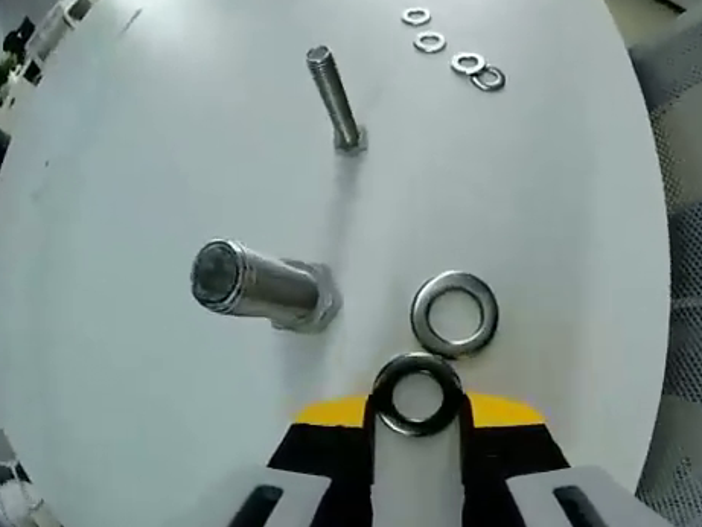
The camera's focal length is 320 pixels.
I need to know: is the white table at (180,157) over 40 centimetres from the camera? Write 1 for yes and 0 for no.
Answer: 0
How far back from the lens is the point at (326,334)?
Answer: The point at (326,334) sits about 13.9 centimetres away.
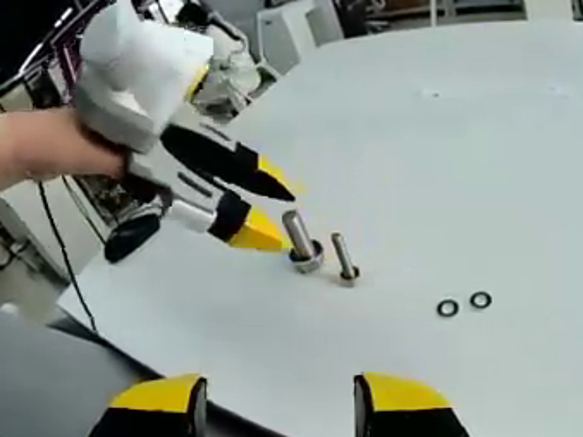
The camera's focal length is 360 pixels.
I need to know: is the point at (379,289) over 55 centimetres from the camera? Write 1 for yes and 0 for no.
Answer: 0
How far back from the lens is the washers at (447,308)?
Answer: The washers at (447,308) sits about 28.5 centimetres away.
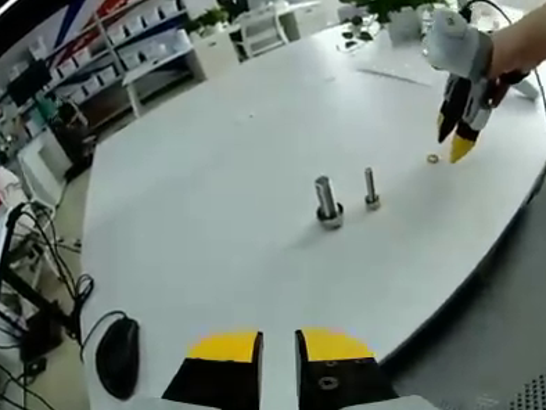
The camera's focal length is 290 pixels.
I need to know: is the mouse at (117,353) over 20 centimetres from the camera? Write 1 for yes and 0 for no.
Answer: 1
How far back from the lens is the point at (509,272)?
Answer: The point at (509,272) sits about 24.8 centimetres away.
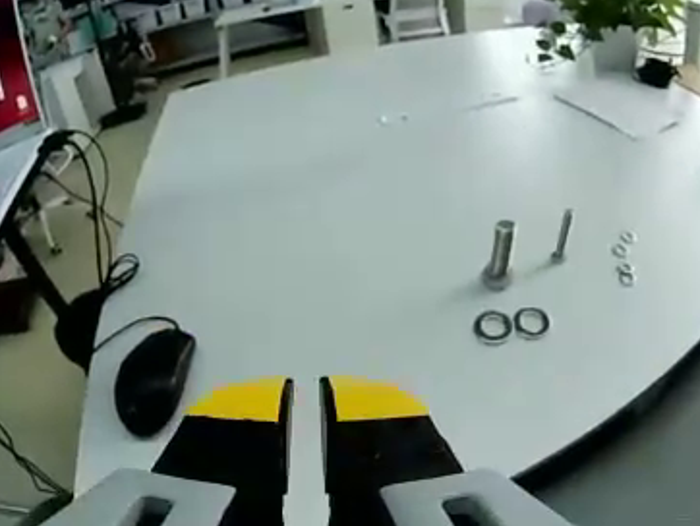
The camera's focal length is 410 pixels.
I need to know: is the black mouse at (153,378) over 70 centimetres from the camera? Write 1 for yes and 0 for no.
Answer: 0
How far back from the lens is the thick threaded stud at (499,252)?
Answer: The thick threaded stud at (499,252) sits about 36.0 centimetres away.
